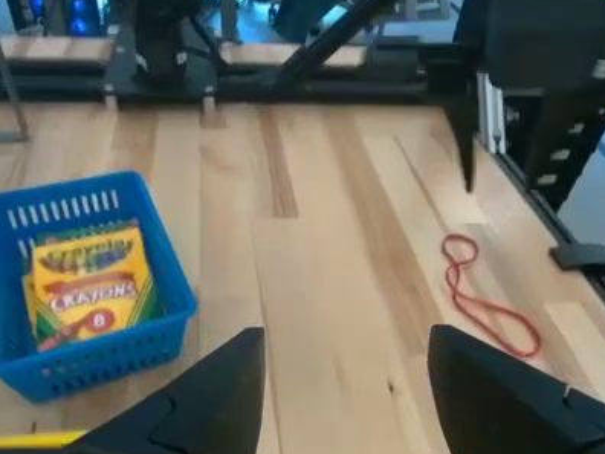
**Question:** fingertips to the yellow-and-green crayon box at [93, 280] under 0.4 metres?
**Answer:** yes

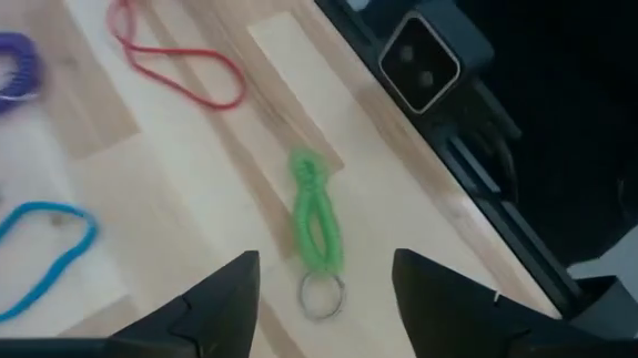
**Question:** fingertips to the green coil at [314, 216] under 0.07 metres?
**Answer:** no

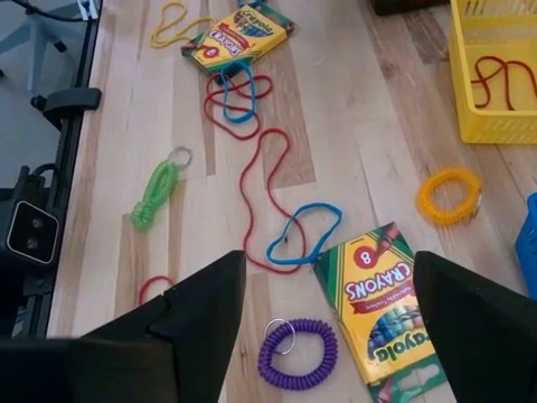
**Question:** fingertips to the purple coil at [298, 353] under 0.3 metres?
**Answer:** yes

